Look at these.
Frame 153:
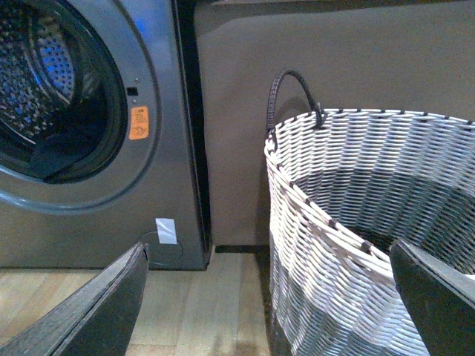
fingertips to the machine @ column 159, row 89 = 42.6 centimeters
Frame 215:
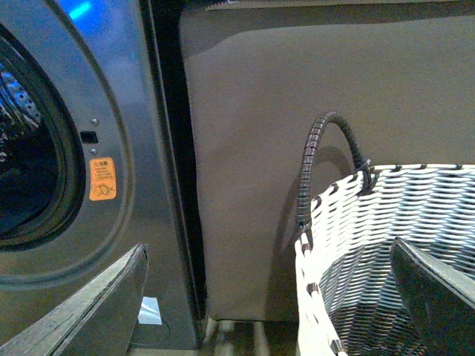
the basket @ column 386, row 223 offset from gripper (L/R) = right: 18.9 centimeters
